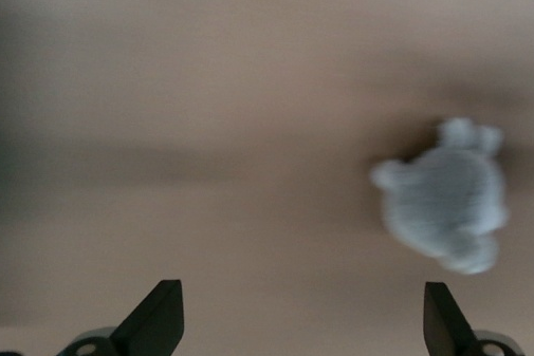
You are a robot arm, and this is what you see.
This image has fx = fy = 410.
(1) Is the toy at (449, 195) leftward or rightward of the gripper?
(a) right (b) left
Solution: (a) right
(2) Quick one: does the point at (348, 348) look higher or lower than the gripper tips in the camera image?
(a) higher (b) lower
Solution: (b) lower
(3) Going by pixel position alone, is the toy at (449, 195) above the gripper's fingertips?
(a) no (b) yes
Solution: (b) yes
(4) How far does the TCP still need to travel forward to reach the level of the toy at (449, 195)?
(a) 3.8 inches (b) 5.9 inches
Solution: (b) 5.9 inches
